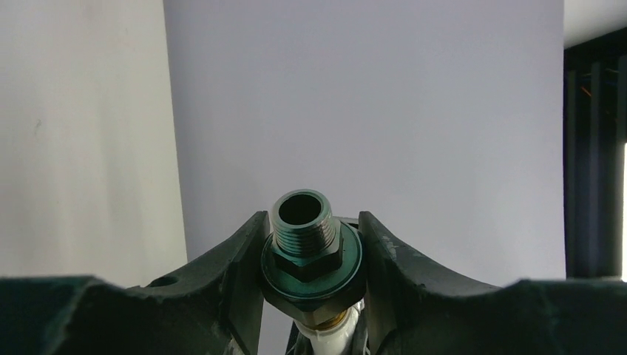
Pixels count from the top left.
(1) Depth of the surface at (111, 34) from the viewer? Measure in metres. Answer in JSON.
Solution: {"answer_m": 0.417}
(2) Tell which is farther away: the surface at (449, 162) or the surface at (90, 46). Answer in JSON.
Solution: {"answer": "surface at (449, 162)"}
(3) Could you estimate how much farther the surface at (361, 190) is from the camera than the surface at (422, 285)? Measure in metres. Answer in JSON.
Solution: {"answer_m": 0.674}
